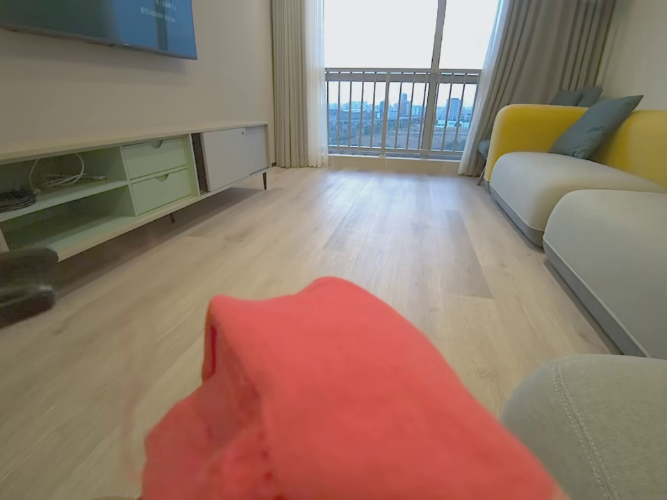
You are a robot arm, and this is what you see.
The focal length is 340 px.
What distance is there between the spot at pixel (27, 229) and the spot at pixel (299, 29) (feet)?

10 feet

distance from camera to the spot at pixel (470, 47) (feet)?

11 feet

From the camera, how far is the spot at pixel (27, 229) (feet)?

4 feet

What's the depth to the spot at pixel (299, 29) (feet)?

11 feet

Which object has the greater depth, the spot at pixel (73, 86) or the spot at pixel (212, 36)?

The spot at pixel (212, 36)

i need the depth for the spot at pixel (646, 295)
(Unit: feet)

3 feet

In the actual world, the spot at pixel (646, 295) is how far from the spot at pixel (212, 36) (feet)?

9 feet

